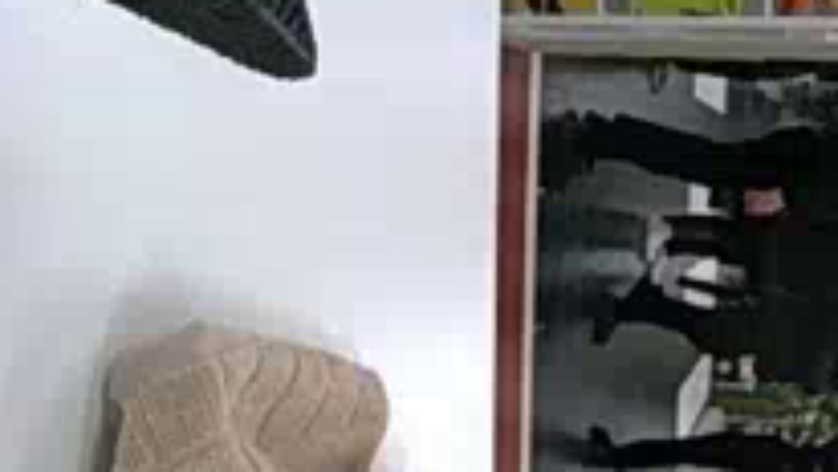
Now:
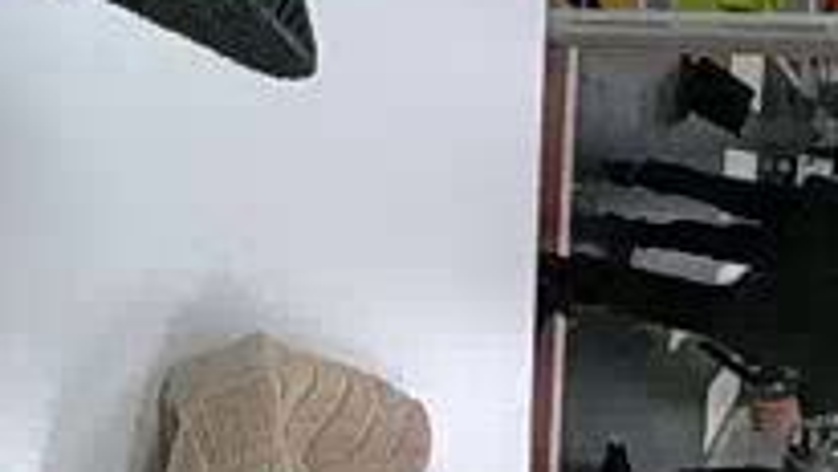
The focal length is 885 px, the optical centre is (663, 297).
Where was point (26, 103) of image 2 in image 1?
out of view
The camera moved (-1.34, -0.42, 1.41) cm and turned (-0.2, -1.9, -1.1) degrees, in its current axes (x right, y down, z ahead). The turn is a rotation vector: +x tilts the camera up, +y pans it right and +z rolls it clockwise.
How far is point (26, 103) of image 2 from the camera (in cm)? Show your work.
In image 1: out of view, so can't triangulate
Depth ≈ 23.2 cm
